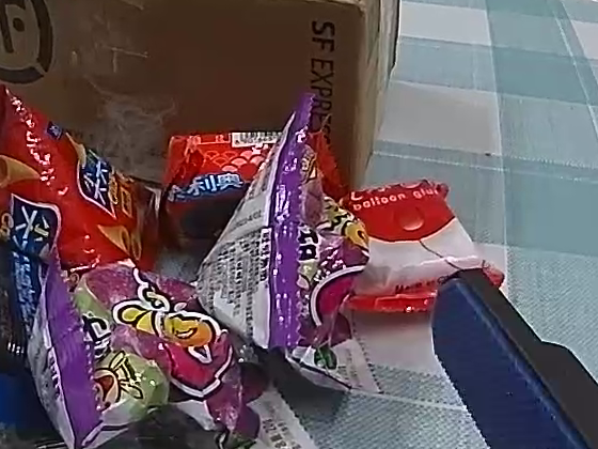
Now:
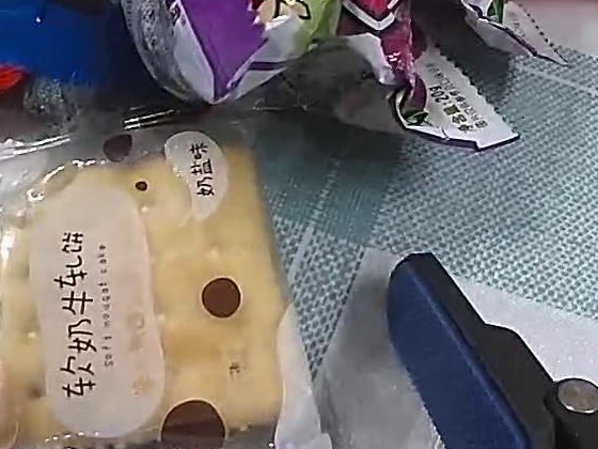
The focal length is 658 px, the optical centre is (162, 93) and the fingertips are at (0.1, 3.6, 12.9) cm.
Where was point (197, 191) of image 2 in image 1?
out of view
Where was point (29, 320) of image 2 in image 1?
out of view
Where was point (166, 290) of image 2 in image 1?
out of view
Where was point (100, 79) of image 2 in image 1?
[17, 419]
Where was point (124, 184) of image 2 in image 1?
out of view
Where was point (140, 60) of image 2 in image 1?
[44, 410]
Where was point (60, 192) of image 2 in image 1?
out of view
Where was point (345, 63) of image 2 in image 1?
[180, 417]
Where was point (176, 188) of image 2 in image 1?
out of view
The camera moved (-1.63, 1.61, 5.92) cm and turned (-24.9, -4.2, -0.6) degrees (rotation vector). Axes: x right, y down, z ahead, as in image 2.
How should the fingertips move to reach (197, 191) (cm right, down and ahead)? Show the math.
In image 1: out of view, so can't triangulate
Depth by eye ≈ 12.5 cm
Right of the camera = (x − centre x) × depth ÷ focal length = (197 − 162) × 12.5 ÷ 658 = 0.7 cm
Down from the camera = (y − centre y) × depth ÷ focal length = (191 − 93) × 12.5 ÷ 658 = 1.9 cm
From the fingertips = (right, down, depth) − fingertips = (0.7, 1.9, 12.5) − (0.1, 3.6, 12.9) = (0.6, -1.7, -0.4) cm
Would closing now pinch that exact spot? no
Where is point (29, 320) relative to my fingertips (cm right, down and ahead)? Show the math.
In image 1: out of view, so can't triangulate
Depth by eye ≈ 11.1 cm
Right of the camera ≈ -2.4 cm
Down from the camera ≈ 4.0 cm
From the fingertips = (right, down, depth) − fingertips = (-2.4, 4.0, 11.1) − (0.1, 3.6, 12.9) = (-2.5, 0.4, -1.8) cm
Would closing now pinch that exact spot? maybe
